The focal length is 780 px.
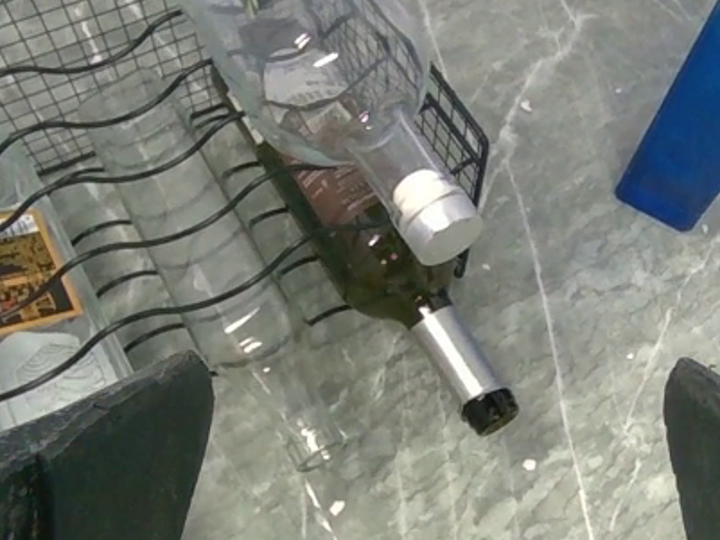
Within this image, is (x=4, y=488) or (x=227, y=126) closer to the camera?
(x=4, y=488)

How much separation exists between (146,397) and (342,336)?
358 millimetres

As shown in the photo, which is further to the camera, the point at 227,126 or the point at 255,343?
the point at 227,126

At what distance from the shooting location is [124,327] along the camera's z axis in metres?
0.483

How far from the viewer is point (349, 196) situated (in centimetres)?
43.2

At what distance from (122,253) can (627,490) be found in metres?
0.339

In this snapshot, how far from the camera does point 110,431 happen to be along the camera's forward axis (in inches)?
4.37

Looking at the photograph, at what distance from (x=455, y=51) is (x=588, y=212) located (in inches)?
6.57

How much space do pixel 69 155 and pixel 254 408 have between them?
215 millimetres

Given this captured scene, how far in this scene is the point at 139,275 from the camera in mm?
493

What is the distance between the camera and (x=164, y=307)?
490mm

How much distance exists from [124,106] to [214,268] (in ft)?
0.462

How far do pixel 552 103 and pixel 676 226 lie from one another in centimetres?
13.2

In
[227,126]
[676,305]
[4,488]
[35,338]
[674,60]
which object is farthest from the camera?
[674,60]

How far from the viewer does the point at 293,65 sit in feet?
1.138

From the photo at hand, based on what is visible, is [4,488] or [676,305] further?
[676,305]

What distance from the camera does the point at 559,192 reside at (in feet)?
1.739

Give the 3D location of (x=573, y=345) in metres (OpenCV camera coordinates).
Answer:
(0.135, 0.048, 0.477)

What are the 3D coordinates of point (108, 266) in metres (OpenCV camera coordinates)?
(-0.152, -0.002, 0.502)

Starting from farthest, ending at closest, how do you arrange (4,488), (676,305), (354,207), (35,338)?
1. (676,305)
2. (354,207)
3. (35,338)
4. (4,488)

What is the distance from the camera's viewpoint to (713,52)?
386 millimetres

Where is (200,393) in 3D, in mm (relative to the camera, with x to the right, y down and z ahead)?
(-29, 23, 148)

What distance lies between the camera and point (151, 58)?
0.581 metres
